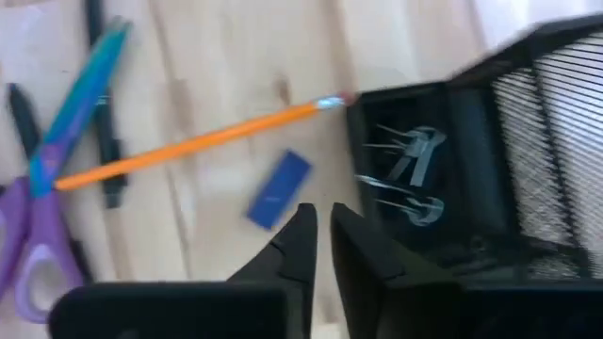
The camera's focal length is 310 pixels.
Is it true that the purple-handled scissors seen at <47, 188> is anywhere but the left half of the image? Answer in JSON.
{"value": "no"}
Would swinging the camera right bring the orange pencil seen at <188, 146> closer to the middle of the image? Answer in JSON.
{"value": "no"}
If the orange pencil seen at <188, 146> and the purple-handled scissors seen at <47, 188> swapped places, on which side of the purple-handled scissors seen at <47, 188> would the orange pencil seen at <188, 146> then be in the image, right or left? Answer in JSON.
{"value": "left"}
